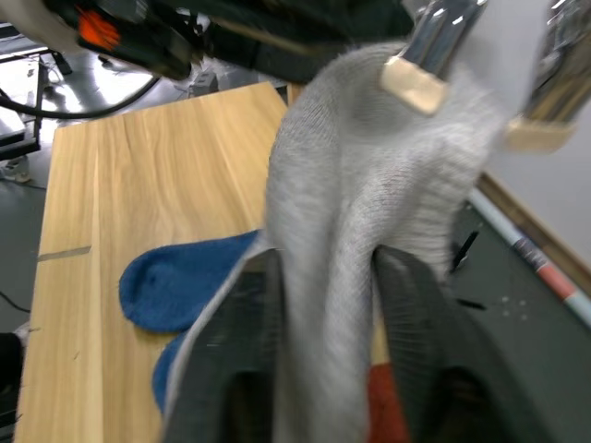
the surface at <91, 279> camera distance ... 32.0 cm.
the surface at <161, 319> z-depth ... 27.8 cm.
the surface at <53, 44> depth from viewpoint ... 15.2 cm.
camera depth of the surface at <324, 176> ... 10.0 cm.
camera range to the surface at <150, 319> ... 27.8 cm.
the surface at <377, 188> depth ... 9.8 cm.
